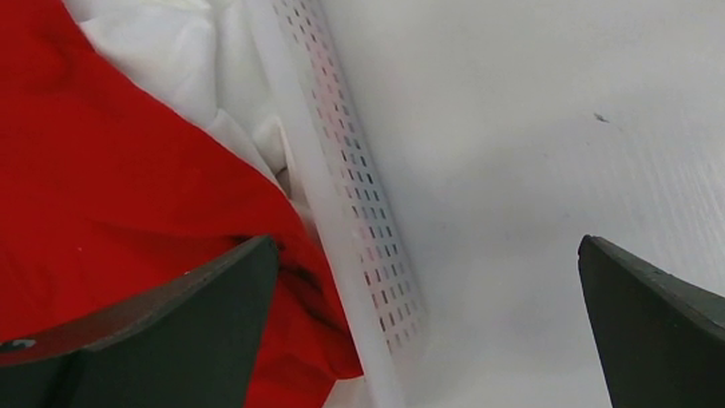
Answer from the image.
the white basket @ column 289, row 12 horizontal side vs hand = left
the cloth @ column 123, row 195 separation from fingertips = 4 inches
the white basket @ column 289, row 12 ahead of fingertips along the gripper's axis = 6 inches
